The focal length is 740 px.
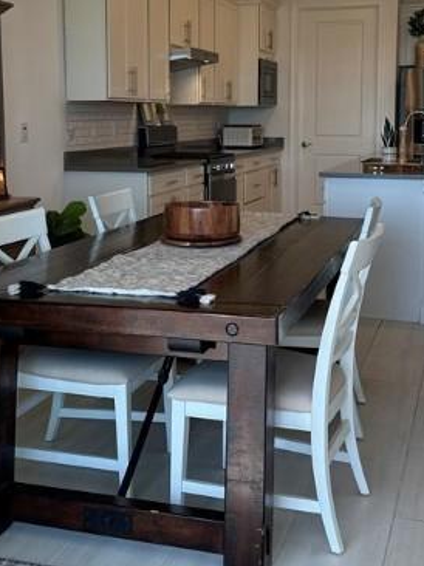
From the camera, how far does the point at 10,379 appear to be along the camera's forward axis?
230 cm

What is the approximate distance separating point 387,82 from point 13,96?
4452 millimetres

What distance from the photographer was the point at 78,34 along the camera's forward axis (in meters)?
4.45

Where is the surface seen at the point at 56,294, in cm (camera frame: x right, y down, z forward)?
(-43, 3, 210)

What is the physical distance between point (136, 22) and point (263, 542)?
3.68 meters

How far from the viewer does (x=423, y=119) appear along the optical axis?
301 inches

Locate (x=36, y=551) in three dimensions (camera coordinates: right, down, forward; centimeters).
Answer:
(-51, 76, 228)

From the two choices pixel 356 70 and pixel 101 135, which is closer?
pixel 101 135

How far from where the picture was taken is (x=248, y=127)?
7363 mm

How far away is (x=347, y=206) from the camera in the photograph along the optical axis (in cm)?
465

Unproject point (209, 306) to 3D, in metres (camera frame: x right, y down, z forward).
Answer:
(-0.01, 0.06, 1.95)

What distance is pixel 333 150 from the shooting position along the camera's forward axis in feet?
25.4

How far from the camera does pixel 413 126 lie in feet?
25.3

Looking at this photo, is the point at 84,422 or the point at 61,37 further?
the point at 61,37

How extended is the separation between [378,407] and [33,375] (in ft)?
5.19

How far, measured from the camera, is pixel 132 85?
15.8ft

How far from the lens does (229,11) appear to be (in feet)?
21.9

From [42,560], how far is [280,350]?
990 millimetres

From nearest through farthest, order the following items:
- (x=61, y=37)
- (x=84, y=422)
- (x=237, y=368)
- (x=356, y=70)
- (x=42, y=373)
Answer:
(x=237, y=368)
(x=42, y=373)
(x=84, y=422)
(x=61, y=37)
(x=356, y=70)

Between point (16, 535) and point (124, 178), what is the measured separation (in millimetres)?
2698

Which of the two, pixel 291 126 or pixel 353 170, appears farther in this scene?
pixel 291 126

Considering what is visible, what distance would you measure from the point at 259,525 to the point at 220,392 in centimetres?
37

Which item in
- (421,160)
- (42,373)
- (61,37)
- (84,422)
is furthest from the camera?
(421,160)
